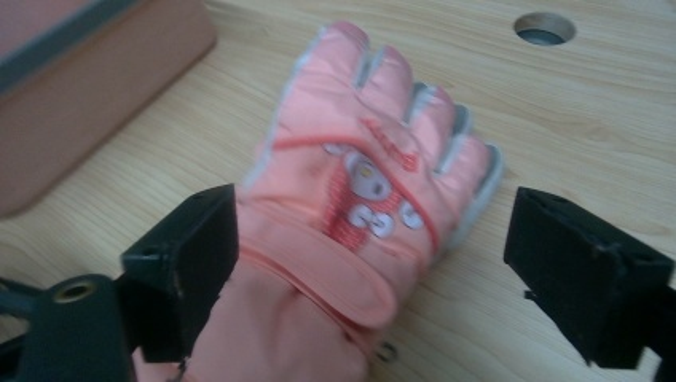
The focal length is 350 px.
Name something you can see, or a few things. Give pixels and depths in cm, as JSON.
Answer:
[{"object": "pink glove", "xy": [351, 198], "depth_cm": 14.0}]

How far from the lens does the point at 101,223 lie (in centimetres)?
24.2

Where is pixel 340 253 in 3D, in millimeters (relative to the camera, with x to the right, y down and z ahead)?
(1, 22, 123)

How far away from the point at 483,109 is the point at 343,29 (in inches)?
5.35

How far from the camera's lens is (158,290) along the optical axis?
0.064 metres

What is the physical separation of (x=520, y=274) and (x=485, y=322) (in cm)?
10.6

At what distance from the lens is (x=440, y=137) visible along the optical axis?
17.0 centimetres

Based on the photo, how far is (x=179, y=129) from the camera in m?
0.284

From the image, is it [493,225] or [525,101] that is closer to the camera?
[493,225]

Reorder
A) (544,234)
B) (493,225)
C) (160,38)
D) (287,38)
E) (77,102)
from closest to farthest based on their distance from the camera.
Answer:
(544,234)
(493,225)
(77,102)
(160,38)
(287,38)

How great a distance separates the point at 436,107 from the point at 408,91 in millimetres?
17

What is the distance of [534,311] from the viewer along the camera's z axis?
0.590 feet

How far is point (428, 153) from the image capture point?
0.160 m

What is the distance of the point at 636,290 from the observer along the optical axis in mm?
61

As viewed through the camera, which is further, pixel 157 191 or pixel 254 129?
pixel 254 129

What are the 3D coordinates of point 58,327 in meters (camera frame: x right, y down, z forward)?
(-0.042, 0.021, 0.052)

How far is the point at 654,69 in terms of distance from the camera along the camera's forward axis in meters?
0.261

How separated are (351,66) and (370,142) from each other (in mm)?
42
